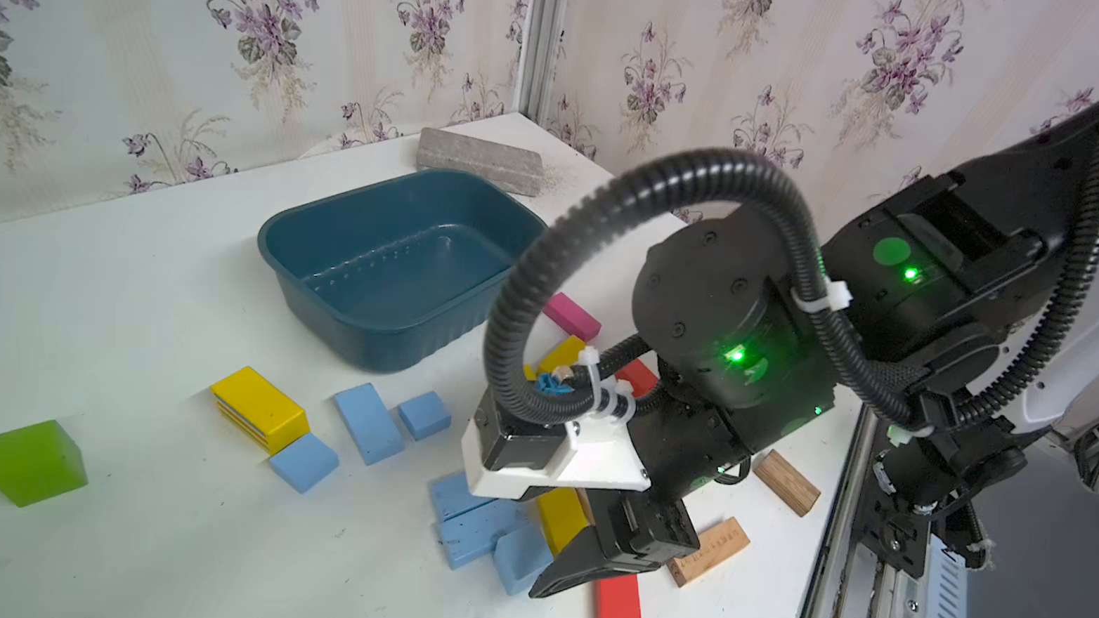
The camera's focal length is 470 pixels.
max dimension of the yellow block at (255, 406) (centimetres): 6.3
sensor-to-yellow block at (255, 406) distance (centimetres): 33.0
